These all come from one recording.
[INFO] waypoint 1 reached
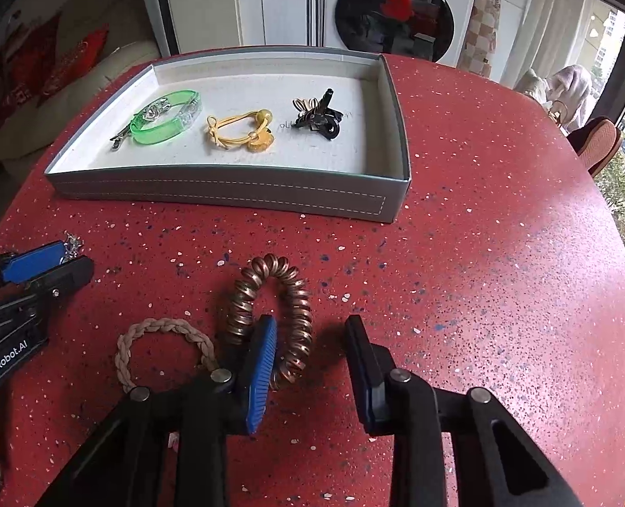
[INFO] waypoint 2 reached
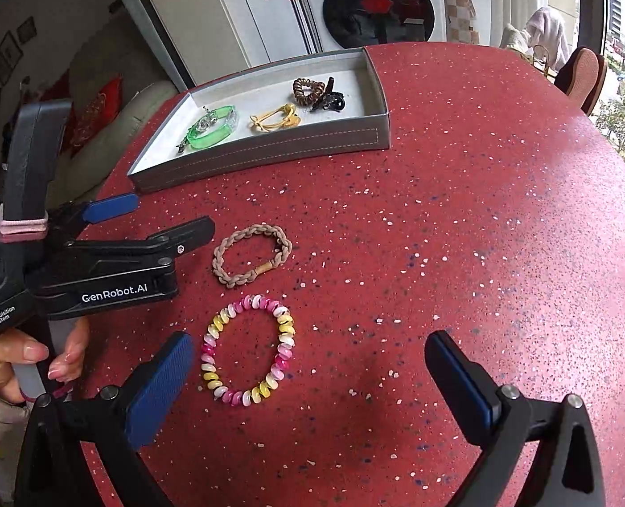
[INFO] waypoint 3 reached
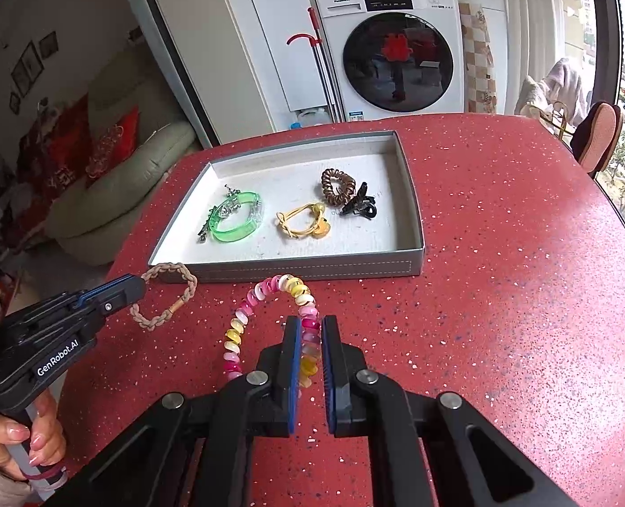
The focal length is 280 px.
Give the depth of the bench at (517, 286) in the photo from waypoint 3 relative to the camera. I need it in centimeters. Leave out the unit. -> 19.5
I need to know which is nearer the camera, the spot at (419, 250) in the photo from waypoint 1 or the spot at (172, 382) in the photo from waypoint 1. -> spot at (172, 382) in the photo from waypoint 1
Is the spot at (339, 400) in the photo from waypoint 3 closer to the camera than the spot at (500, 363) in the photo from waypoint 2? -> Yes
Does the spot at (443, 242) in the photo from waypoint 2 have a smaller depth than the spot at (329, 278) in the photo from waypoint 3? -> Yes
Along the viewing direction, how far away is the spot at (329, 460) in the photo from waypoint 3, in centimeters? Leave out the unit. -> 15.3
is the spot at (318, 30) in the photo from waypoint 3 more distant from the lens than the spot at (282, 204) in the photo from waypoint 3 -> Yes
